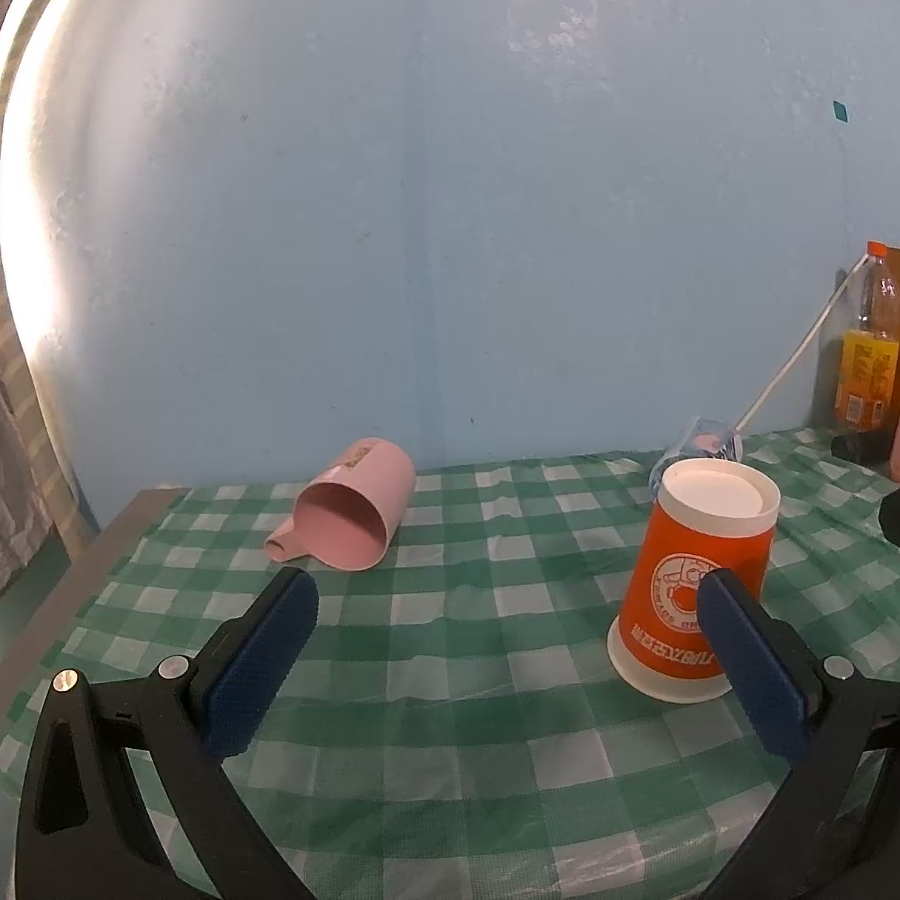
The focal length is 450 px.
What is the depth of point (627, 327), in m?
0.46
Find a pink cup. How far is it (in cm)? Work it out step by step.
Position in the image: (344, 520)
Opposite edges: (308, 483), (390, 542)
Size in pixels = √((390 − 308)² + (542 − 483)²) = 101 px
Physical size ≈ 7.3 cm
Depth = focal length × physical size ÷ size in pixels = 450 × 7.3 ÷ 101 = 32.5 cm
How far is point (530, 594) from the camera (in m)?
0.29
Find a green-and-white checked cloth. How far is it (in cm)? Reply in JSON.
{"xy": [455, 738], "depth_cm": 18.5}
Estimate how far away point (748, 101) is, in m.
0.38
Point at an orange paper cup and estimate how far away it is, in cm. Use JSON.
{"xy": [715, 510], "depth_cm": 17.7}
